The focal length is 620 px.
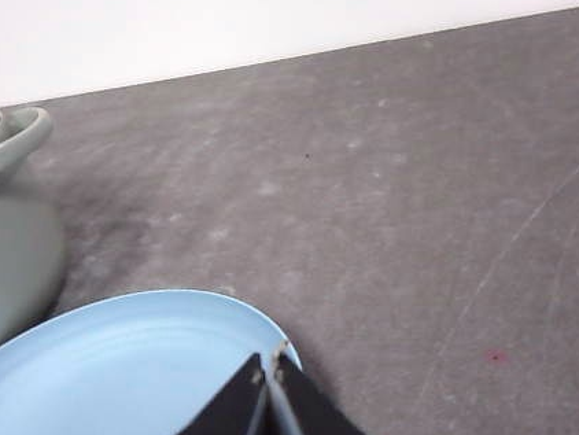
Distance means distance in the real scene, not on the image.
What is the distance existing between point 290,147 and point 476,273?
241 millimetres

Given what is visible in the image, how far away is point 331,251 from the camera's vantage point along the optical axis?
1.264 ft

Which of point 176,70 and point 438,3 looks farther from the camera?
point 176,70

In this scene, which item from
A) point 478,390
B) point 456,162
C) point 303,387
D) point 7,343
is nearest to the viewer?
point 303,387

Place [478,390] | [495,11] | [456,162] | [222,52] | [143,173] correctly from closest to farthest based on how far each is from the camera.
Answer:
[478,390]
[456,162]
[143,173]
[495,11]
[222,52]

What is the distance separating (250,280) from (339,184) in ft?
0.39

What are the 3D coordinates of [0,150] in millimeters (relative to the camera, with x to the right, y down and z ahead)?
(-148, -35, 317)

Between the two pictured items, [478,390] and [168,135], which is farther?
[168,135]

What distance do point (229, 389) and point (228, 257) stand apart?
30.1cm

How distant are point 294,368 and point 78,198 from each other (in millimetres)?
470

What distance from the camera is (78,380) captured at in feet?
1.06

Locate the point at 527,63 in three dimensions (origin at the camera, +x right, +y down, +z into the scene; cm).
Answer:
(21.1, -13.6, 56.8)

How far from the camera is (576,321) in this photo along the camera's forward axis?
28.9cm

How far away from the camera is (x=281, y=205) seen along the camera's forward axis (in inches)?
17.77

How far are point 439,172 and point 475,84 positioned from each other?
0.508ft

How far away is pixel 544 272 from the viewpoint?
32.4 cm

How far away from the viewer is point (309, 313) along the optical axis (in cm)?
33.8

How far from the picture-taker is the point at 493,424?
9.90 inches

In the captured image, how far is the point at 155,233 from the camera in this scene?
18.02 inches

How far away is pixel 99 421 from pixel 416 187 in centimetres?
25.3

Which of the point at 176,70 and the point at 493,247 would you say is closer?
the point at 493,247

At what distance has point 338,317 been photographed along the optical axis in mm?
331

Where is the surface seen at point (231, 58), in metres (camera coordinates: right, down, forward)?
(-0.073, -0.199, 0.784)
